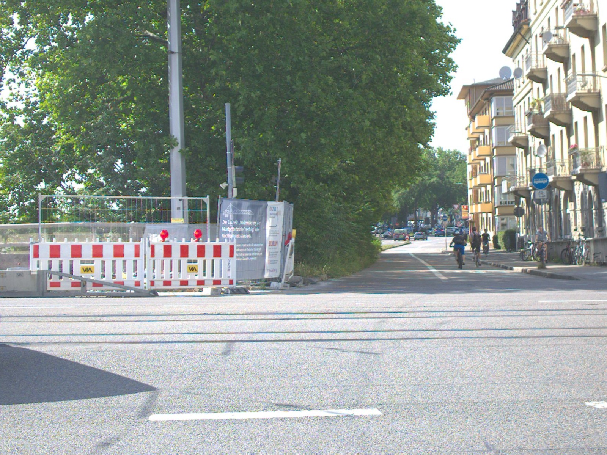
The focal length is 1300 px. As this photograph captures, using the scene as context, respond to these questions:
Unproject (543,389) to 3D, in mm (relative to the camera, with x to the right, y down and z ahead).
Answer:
(1880, 1258, 10185)

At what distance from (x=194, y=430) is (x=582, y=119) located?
61571 millimetres

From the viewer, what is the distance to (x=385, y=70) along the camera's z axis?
38234 mm

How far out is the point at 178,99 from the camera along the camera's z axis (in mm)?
35230

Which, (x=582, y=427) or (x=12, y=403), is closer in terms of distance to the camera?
(x=582, y=427)

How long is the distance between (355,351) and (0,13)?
24.4 meters

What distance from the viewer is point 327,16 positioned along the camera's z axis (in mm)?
35090

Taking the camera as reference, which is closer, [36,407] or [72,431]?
[72,431]

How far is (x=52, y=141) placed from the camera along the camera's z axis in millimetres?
39027

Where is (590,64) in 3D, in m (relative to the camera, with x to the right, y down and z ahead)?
(14.26, -8.05, 64.72)

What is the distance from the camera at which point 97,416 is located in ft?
30.1

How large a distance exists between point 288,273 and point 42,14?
1512 cm

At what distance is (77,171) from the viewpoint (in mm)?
39972

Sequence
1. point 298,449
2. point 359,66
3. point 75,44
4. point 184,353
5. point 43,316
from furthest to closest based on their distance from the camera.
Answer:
1. point 359,66
2. point 75,44
3. point 43,316
4. point 184,353
5. point 298,449

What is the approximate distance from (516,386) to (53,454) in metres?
4.02

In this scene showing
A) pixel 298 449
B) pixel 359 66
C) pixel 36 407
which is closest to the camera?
pixel 298 449

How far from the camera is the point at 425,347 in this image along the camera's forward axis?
12868mm

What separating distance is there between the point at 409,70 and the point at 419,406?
28.4 meters

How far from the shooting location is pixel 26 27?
1599 inches

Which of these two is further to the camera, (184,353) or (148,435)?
(184,353)

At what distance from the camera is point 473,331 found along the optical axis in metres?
14.5

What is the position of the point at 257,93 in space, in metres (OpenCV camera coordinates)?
(-1.17, -3.40, 33.10)

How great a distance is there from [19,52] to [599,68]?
1238 inches
